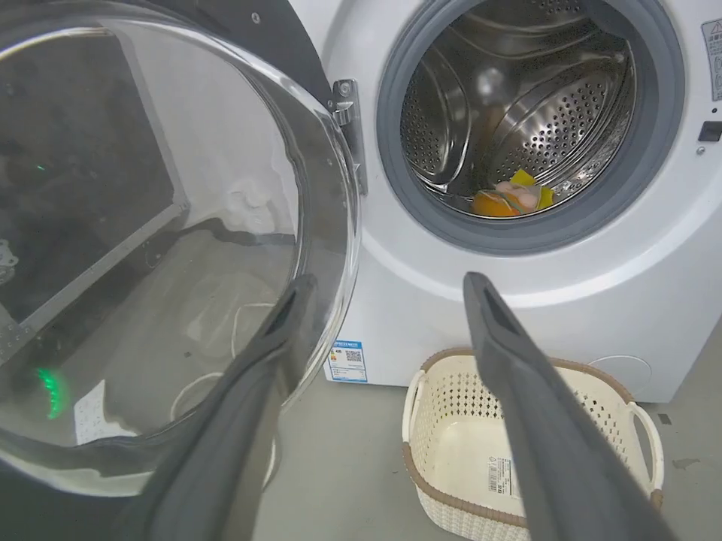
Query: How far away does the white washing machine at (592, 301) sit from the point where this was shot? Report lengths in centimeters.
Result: 48.8cm
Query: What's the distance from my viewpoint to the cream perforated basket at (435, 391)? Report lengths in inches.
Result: 23.5in
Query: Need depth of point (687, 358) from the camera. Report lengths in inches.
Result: 20.0in
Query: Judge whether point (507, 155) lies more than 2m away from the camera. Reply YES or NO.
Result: NO
